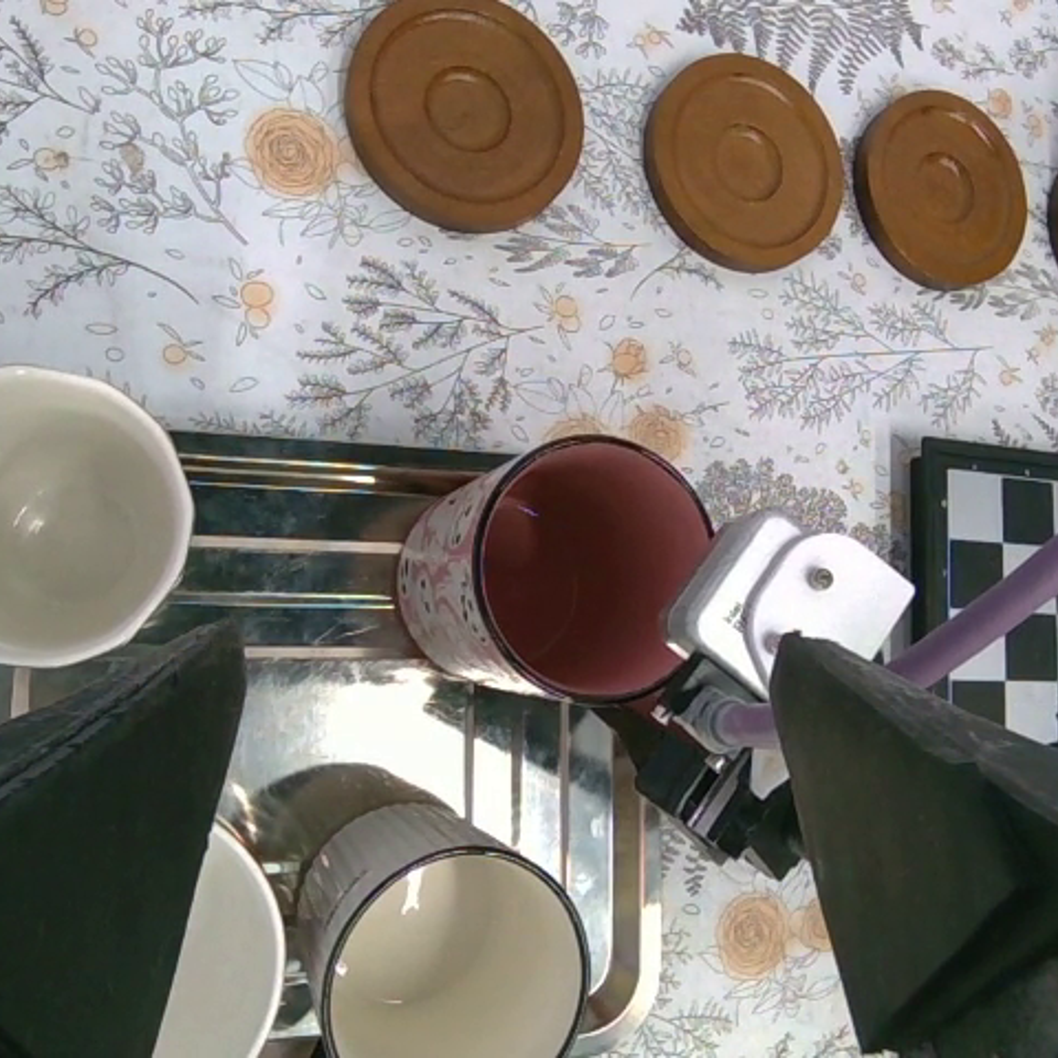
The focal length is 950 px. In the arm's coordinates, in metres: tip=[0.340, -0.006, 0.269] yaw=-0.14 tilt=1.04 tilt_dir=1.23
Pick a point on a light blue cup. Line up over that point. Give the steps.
Light blue cup: at (27, 505)
Where the gripper would land: (310, 662)
Gap right in the image ≈ -0.107 m
Gap up in the image ≈ 0.057 m
Image right, in the arm's axes = (cos(yaw), sin(yaw)) = (cos(-0.14), sin(-0.14)) = (0.990, -0.140)
Image up, in the arm's axes = (-sin(yaw), cos(yaw)) = (0.140, 0.990)
Move = gap right * image right + gap up * image up = -0.107 * (0.990, -0.140) + 0.057 * (0.140, 0.990) = (-0.098, 0.071) m
New position = tip + move = (0.340, -0.006) + (-0.098, 0.071) = (0.242, 0.065) m
Length of the move = sqrt((-0.098)^2 + 0.071^2) = 0.121 m
Lined up before moving (within 0.02 m)? 0.121 >= 0.02, so no
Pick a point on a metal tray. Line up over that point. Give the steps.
Metal tray: at (307, 505)
Where the gripper would land: (310, 662)
Gap right in the image ≈ -0.004 m
Gap up in the image ≈ 0.064 m
Image right, in the arm's axes = (cos(yaw), sin(yaw)) = (cos(-0.14), sin(-0.14)) = (0.990, -0.140)
Image up, in the arm's axes = (-sin(yaw), cos(yaw)) = (0.140, 0.990)
Move = gap right * image right + gap up * image up = -0.004 * (0.990, -0.140) + 0.064 * (0.140, 0.990) = (0.005, 0.064) m
New position = tip + move = (0.340, -0.006) + (0.005, 0.064) = (0.345, 0.058) m
Length of the move = sqrt(0.005^2 + 0.064^2) = 0.064 m
Lined up before moving (within 0.02 m)? 0.064 >= 0.02, so no
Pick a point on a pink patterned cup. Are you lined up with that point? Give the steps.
Pink patterned cup: at (554, 556)
Where the gripper would land: (310, 662)
Gap right in the image ≈ 0.099 m
Gap up in the image ≈ 0.046 m
Image right, in the arm's axes = (cos(yaw), sin(yaw)) = (cos(-0.14), sin(-0.14)) = (0.990, -0.140)
Image up, in the arm's axes = (-sin(yaw), cos(yaw)) = (0.140, 0.990)
Move = gap right * image right + gap up * image up = 0.099 * (0.990, -0.140) + 0.046 * (0.140, 0.990) = (0.104, 0.032) m
New position = tip + move = (0.340, -0.006) + (0.104, 0.032) = (0.444, 0.026) m
Length of the move = sqrt(0.104^2 + 0.032^2) = 0.109 m
Lined up (within 0.02 m)? 0.109 >= 0.02, so no
